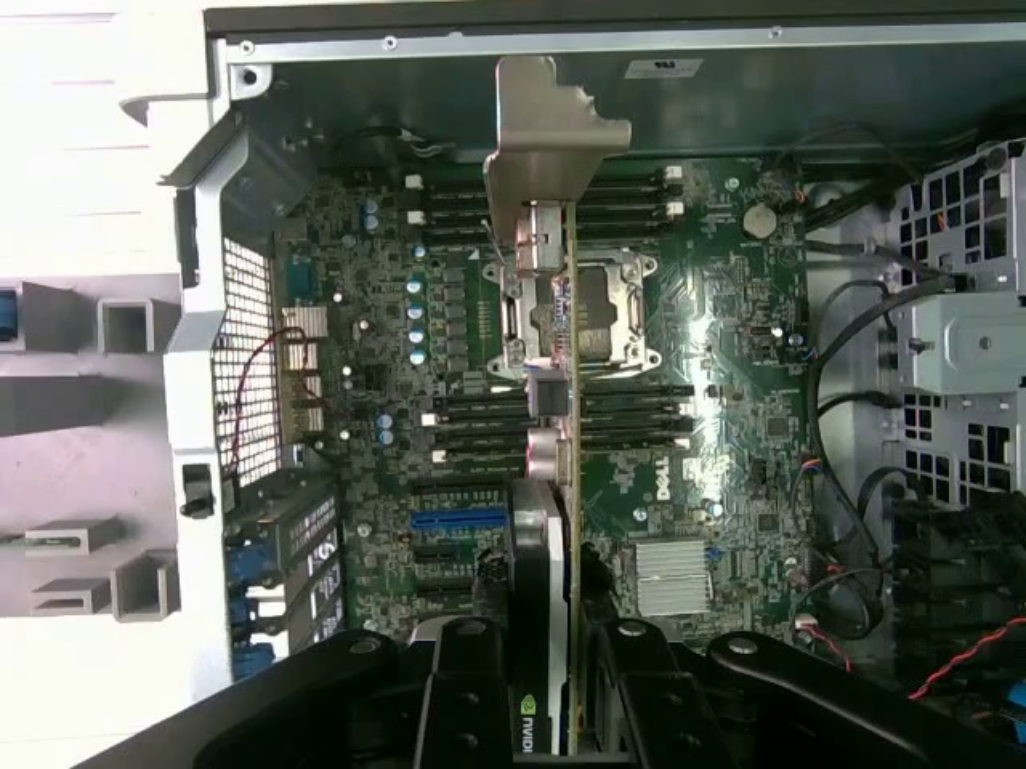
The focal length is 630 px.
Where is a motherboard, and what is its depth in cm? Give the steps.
Pixel: (414, 359)
Endpoints: (284, 411), (800, 400)
Size in pixels = √((800 - 284)² + (411 - 400)²) = 516 px
Physical size ≈ 30.1 cm
Distance = focal length × physical size / size in pixels = 630 × 30.1 / 516 = 36.8 cm
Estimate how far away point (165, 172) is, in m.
0.222
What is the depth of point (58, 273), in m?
0.383
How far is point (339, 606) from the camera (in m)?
0.361
